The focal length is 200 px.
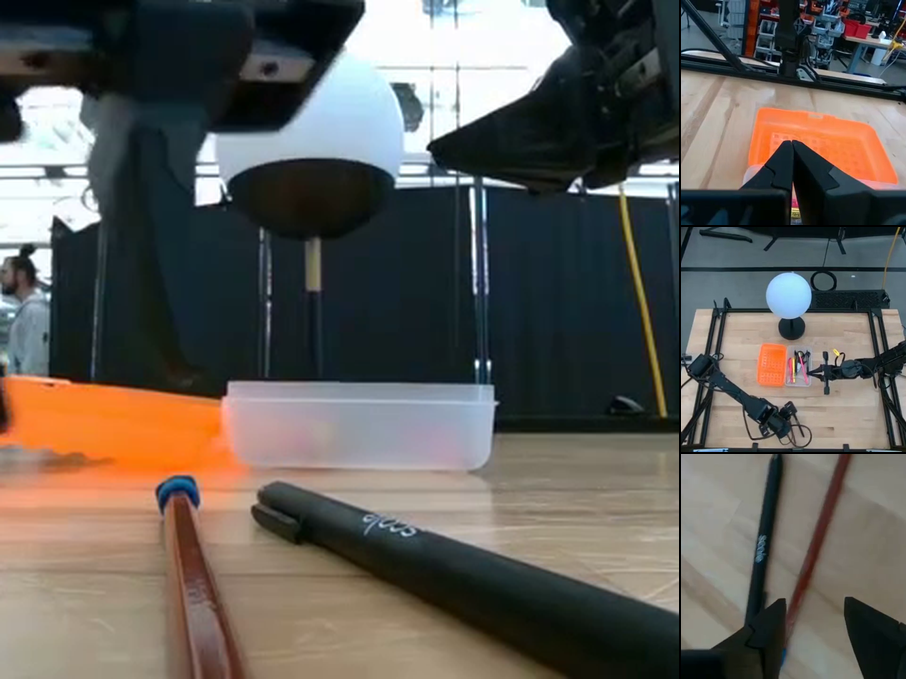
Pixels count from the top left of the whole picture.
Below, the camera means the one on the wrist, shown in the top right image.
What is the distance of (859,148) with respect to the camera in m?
0.383

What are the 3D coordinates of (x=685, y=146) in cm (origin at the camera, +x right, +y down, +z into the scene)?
(-16.8, 5.3, 29.7)

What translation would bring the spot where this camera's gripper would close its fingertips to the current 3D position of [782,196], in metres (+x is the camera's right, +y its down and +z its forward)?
(0.000, -0.005, -0.075)

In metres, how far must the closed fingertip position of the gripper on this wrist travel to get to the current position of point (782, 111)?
0.265

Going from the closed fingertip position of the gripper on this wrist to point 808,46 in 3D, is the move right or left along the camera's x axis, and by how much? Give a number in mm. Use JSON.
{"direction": "right", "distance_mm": 41}

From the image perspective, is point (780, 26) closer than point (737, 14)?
Yes

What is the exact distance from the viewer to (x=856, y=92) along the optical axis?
2.002 ft

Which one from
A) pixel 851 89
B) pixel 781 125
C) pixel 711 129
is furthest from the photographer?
pixel 851 89

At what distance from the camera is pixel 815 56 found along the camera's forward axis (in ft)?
6.790

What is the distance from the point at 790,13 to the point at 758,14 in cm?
176.7

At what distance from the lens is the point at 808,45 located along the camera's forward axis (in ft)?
1.839

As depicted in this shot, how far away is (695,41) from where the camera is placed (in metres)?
2.897

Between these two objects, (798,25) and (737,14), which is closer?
(798,25)

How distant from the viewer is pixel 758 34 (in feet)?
6.913

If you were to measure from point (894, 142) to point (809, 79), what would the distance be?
0.901 feet

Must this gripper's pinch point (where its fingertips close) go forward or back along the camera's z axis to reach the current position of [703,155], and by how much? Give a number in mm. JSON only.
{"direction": "forward", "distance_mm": 181}

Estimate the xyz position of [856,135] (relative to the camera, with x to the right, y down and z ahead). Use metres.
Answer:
(0.120, 0.045, 0.404)

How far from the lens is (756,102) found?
45.6cm

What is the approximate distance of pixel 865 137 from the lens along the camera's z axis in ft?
1.302

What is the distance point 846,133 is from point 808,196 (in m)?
0.344

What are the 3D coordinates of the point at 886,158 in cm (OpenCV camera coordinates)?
(14.3, 7.1, 33.0)

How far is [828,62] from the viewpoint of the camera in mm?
2113

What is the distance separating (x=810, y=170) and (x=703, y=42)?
338.1 centimetres

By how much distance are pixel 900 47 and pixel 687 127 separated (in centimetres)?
222.2

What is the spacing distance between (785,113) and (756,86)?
0.606 ft

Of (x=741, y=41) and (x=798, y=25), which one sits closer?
(x=798, y=25)

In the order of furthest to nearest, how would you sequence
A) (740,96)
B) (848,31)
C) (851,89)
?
1. (848,31)
2. (851,89)
3. (740,96)
